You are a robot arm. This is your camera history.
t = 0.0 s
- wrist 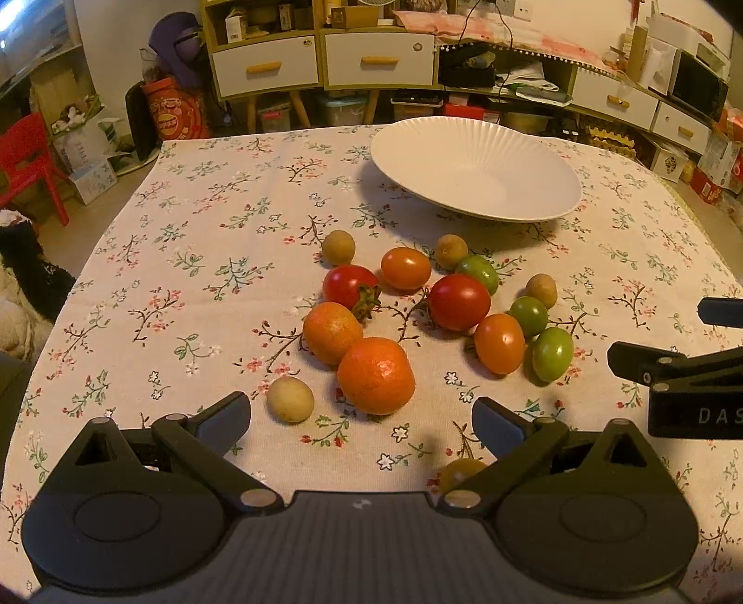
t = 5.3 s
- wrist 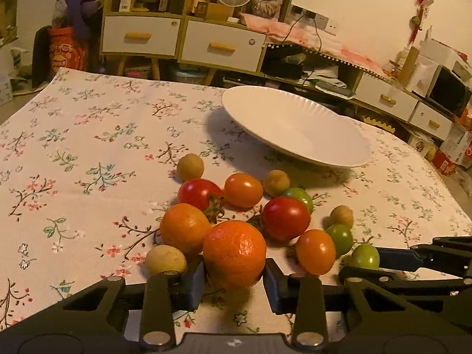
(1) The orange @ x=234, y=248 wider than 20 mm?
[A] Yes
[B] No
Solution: A
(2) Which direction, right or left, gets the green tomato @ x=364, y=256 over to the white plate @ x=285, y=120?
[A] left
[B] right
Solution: A
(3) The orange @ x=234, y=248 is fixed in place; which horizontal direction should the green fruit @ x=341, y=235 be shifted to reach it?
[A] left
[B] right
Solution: A
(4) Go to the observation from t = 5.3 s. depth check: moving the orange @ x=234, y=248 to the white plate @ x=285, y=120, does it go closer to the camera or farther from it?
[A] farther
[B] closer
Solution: A
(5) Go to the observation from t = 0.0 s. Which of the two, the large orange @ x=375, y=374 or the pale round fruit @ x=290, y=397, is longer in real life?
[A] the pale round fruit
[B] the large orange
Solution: B
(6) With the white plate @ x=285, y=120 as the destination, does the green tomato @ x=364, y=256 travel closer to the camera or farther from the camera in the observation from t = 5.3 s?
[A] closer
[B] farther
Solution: B
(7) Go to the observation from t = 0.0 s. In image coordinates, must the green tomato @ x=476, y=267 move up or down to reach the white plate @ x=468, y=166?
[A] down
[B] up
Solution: B
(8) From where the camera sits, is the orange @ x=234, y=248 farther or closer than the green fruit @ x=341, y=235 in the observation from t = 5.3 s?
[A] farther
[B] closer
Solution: B
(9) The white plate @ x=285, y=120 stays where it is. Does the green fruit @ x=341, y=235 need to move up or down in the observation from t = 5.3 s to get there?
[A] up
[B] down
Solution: A
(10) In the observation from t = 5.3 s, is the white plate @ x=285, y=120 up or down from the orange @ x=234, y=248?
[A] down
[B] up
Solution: B
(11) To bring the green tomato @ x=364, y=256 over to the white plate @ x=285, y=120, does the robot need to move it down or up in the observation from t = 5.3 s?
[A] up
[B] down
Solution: A
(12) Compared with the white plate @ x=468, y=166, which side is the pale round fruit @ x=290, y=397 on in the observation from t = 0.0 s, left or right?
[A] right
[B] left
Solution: B
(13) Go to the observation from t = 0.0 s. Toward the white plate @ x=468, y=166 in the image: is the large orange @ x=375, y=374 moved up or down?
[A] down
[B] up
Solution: B
